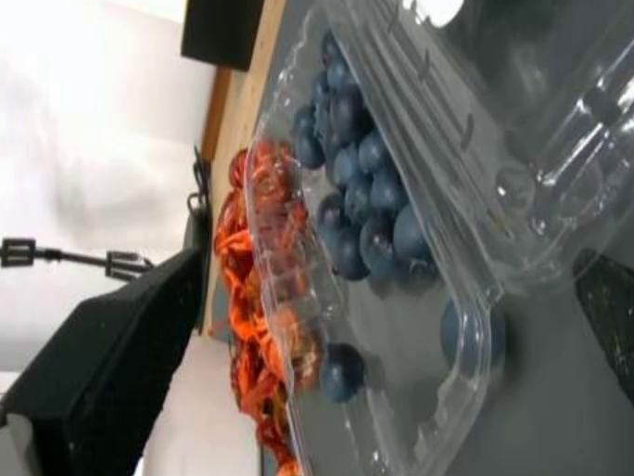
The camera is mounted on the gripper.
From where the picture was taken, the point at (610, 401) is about 107 millimetres away.
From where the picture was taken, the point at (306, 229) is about 295 millimetres away.
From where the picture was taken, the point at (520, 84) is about 144 millimetres away.
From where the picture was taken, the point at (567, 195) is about 122 millimetres away.
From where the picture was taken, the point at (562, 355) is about 121 millimetres away.
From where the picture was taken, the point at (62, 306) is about 945 millimetres away.
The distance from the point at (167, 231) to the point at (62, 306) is 260 millimetres.
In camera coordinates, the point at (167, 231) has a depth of 883 millimetres.
